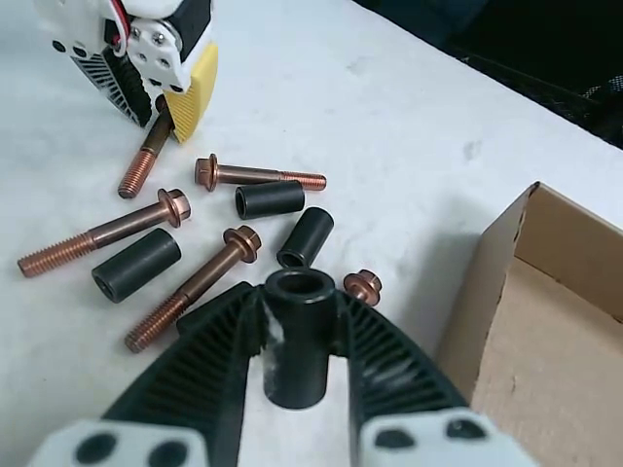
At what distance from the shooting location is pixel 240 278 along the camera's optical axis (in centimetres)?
21.4

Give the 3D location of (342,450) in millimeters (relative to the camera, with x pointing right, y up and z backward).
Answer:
(9, -89, -181)

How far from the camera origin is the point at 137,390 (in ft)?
0.290

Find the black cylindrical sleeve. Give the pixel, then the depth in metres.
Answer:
(298,341), 0.120 metres

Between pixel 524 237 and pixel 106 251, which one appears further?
pixel 524 237

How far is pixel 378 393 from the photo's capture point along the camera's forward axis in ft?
0.293

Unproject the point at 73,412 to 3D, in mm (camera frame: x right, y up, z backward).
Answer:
(-91, -66, -162)

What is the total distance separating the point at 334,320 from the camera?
12.3 cm

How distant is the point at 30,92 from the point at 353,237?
198 mm

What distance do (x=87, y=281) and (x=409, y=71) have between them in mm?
299

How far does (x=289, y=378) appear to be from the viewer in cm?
12.7

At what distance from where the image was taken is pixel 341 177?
27.6 cm

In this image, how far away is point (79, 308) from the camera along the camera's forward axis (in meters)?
0.184

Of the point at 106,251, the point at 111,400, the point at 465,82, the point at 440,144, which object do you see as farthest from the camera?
the point at 465,82

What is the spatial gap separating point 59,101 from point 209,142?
3.30 inches

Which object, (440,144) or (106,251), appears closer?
(106,251)

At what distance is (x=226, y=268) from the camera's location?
205mm

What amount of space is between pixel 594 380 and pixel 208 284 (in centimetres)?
21.0
